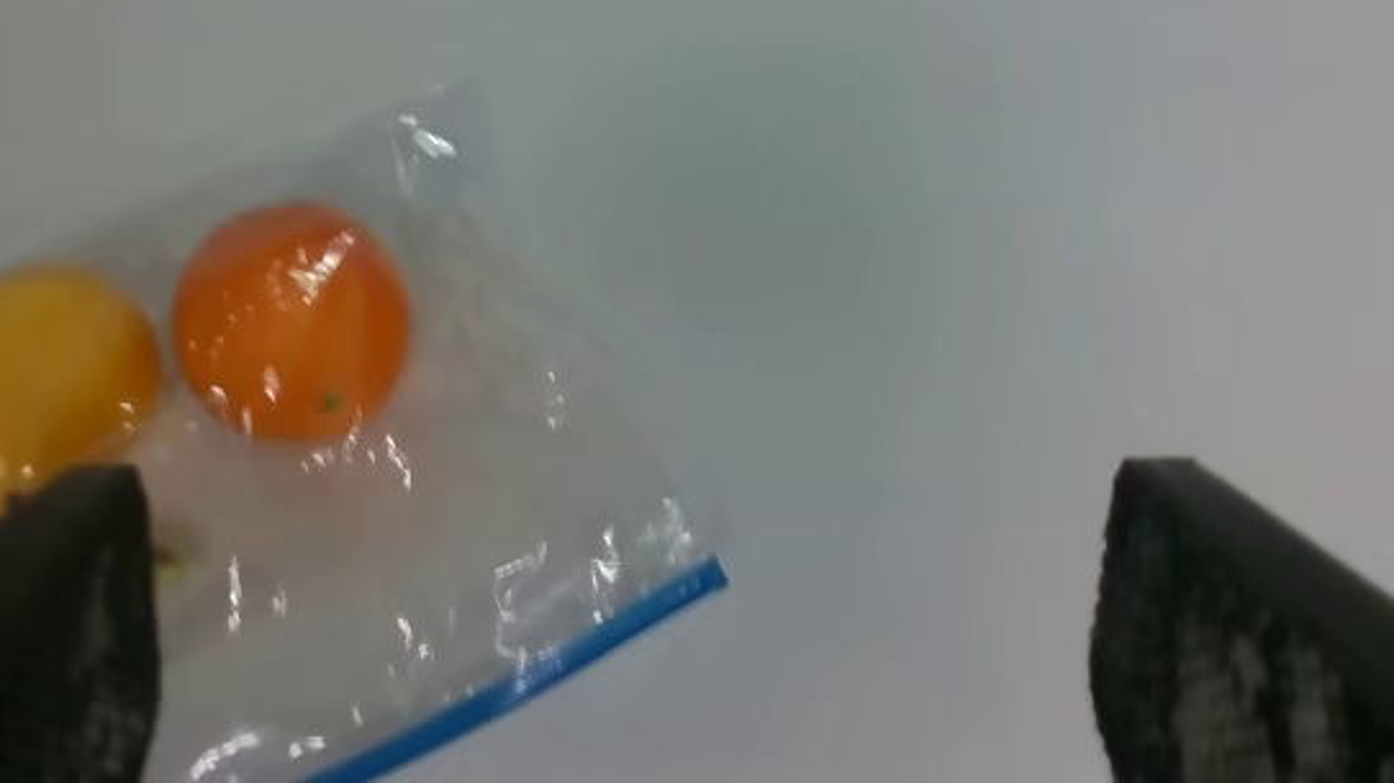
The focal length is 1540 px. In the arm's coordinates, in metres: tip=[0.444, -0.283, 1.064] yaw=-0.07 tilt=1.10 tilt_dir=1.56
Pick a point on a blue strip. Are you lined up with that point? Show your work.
Blue strip: pixel (707, 578)
Spot straight below the gripper: below the image
Error right in the image ≈ 0.002 m
Error up in the image ≈ 0.146 m
Image right, in the arm's axes = (cos(yaw), sin(yaw)) = (cos(-0.07), sin(-0.07)) = (0.998, -0.070)
Image up, in the arm's axes = (-sin(yaw), cos(yaw)) = (0.070, 0.998)
Move = error right × image right + error up × image up = 0.002 × (0.998, -0.070) + 0.146 × (0.070, 0.998) = (0.012, 0.146) m
Target = tip + move = (0.444, -0.283) + (0.012, 0.146) = (0.456, -0.137) m
Length of the move = √(0.012² + 0.146²) = 0.146 m
Lined up (within 0.02 m)? 0.146 ≥ 0.02, so no
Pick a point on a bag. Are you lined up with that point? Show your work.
Bag: pixel (376, 589)
Spot straight below the gripper: below the image
Error right in the image ≈ -0.097 m
Error up in the image ≈ 0.152 m
Image right, in the arm's axes = (cos(yaw), sin(yaw)) = (cos(-0.07), sin(-0.07)) = (0.998, -0.070)
Image up, in the arm's axes = (-sin(yaw), cos(yaw)) = (0.070, 0.998)
Move = error right × image right + error up × image up = -0.097 × (0.998, -0.070) + 0.152 × (0.070, 0.998) = (-0.086, 0.158) m
Target = tip + move = (0.444, -0.283) + (-0.086, 0.158) = (0.358, -0.125) m
Length of the move = √((-0.086)² + 0.158²) = 0.180 m
Lined up (within 0.02 m)? 0.180 ≥ 0.02, so no
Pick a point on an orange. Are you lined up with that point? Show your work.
Orange: pixel (291, 306)
Spot straight below the gripper: below the image
Error right in the image ≈ -0.120 m
Error up in the image ≈ 0.225 m
Image right, in the arm's axes = (cos(yaw), sin(yaw)) = (cos(-0.07), sin(-0.07)) = (0.998, -0.070)
Image up, in the arm's axes = (-sin(yaw), cos(yaw)) = (0.070, 0.998)
Move = error right × image right + error up × image up = -0.120 × (0.998, -0.070) + 0.225 × (0.070, 0.998) = (-0.104, 0.233) m
Target = tip + move = (0.444, -0.283) + (-0.104, 0.233) = (0.340, -0.050) m
Length of the move = √((-0.104)² + 0.233²) = 0.255 m
Lined up (within 0.02 m)? 0.255 ≥ 0.02, so no
